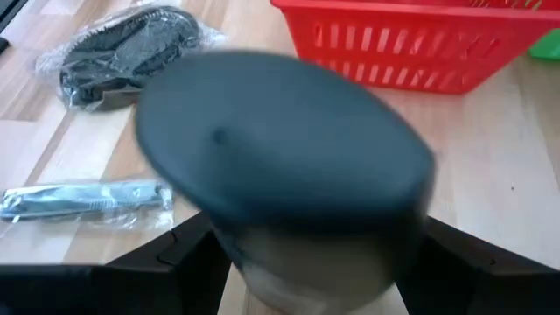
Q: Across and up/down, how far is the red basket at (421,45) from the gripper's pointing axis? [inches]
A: Shift 1.9 in to the right and 2.3 in up.
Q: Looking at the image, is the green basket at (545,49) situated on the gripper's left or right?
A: Right for the green basket at (545,49).
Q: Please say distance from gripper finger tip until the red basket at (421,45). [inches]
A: The red basket at (421,45) is 3.3 in away.
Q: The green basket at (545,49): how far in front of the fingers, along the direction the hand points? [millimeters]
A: About 64 mm.
